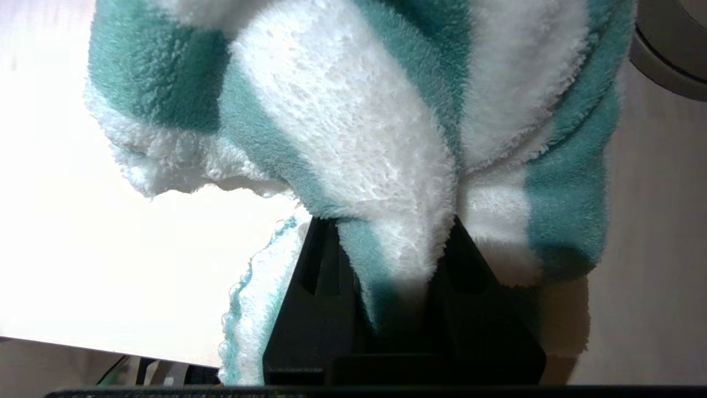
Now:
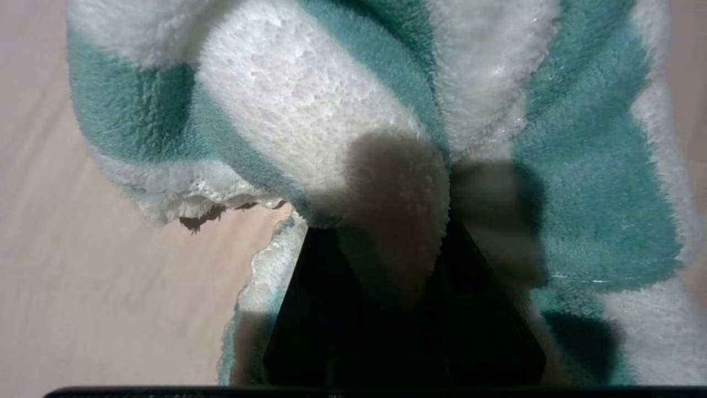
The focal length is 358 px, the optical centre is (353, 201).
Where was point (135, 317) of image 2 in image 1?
[101, 252]
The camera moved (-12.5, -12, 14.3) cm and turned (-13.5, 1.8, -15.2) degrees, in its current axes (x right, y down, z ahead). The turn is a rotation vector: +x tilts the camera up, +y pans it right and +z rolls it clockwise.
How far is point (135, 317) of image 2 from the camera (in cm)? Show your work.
In image 1: (101, 252)
Lens distortion: small
Corrected for the turn = (101, 252) rotated by (13.5, -1.8, 15.2) degrees = (86, 96)
Disparity in y = 96 − 317 = -221 px
Pixels from centre = 96 − 201 = -105 px
Depth = (focal length × move down − pixels from centre × move ahead) ÷ disparity = (358 × (-12) − (-105) × 14.3) ÷ (-221) = (-4296 − (-1501.5)) ÷ (-221) = -2794.5 ÷ (-221) = 12.6 cm
